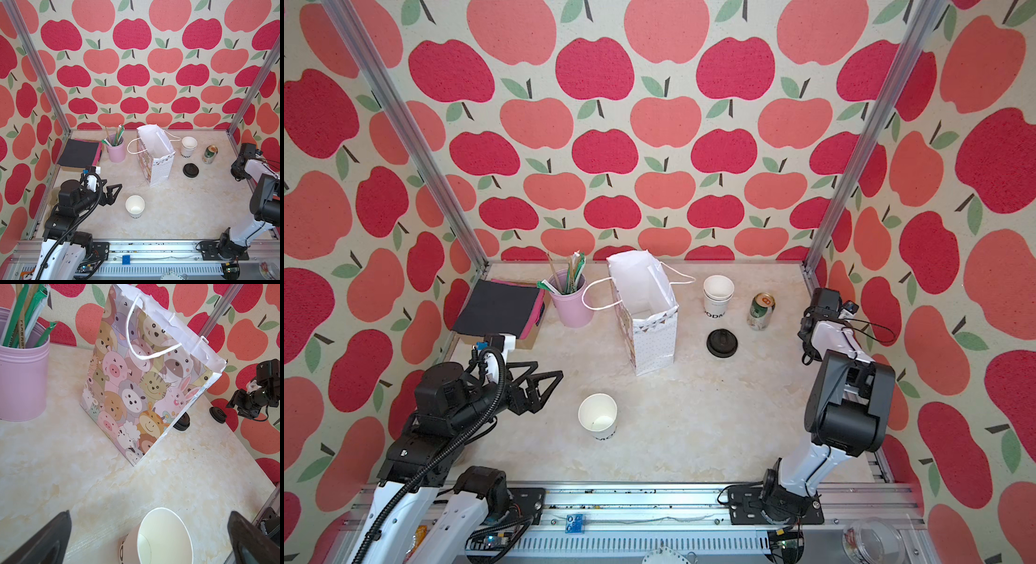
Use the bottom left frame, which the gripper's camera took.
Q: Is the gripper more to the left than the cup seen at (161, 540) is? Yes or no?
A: Yes
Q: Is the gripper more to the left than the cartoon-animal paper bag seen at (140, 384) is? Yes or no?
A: No
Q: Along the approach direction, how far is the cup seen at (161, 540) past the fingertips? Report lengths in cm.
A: 11.9 centimeters
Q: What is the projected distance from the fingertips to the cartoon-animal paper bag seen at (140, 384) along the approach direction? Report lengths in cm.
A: 23.4 centimeters
